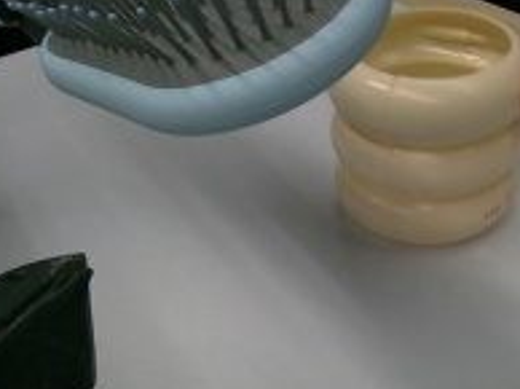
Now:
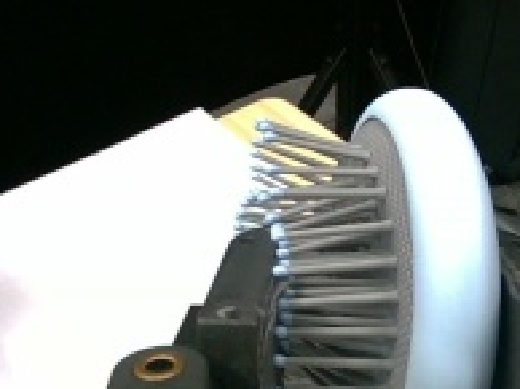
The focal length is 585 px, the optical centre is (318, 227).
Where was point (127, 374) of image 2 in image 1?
on the gripper
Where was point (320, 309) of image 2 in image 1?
moved
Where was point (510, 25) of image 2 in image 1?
out of view
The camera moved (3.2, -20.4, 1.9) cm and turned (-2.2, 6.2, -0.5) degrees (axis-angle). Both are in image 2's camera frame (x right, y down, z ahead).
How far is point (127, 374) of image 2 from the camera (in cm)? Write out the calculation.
Same point in image 1: it moves with the camera, so can't triangulate
Depth by eye: about 6.6 cm
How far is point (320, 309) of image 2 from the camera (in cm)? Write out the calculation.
Same point in image 1: it moved, so can't triangulate
Depth by eye: about 9.1 cm
